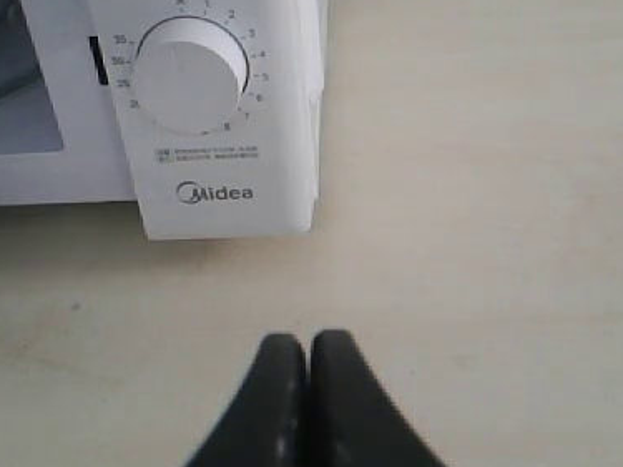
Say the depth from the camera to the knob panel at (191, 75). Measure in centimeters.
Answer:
32.0 centimetres
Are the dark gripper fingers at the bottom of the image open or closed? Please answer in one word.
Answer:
Closed
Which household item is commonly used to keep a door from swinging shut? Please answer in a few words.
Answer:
A doorstop
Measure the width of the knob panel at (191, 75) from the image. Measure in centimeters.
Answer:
4.3 centimetres
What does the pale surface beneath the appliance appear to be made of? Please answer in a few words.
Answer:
Light-coloured wood
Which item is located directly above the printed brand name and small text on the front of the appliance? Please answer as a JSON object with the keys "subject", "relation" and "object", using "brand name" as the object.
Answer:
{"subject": "round dial", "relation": "above", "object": "brand name"}
